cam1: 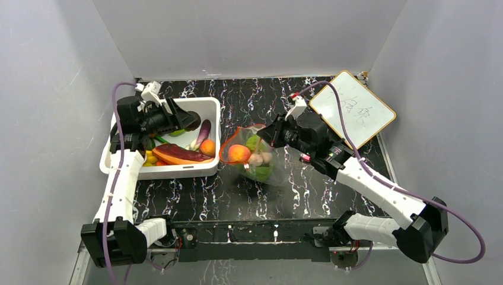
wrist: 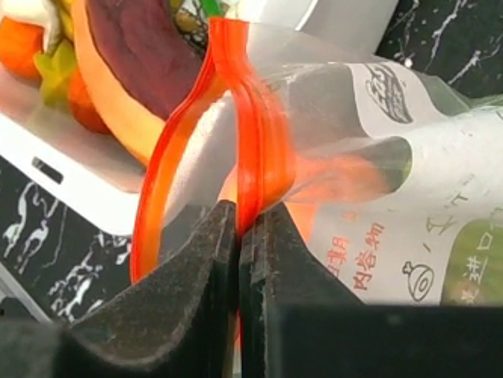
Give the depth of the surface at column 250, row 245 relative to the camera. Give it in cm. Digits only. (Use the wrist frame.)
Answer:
12.2
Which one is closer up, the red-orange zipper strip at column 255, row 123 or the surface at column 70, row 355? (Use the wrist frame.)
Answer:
surface at column 70, row 355
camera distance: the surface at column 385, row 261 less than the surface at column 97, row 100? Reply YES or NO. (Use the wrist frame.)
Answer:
YES
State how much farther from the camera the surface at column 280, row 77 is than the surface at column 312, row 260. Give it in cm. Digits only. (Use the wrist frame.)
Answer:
4.3
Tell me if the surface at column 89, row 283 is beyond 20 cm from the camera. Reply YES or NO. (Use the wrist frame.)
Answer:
YES
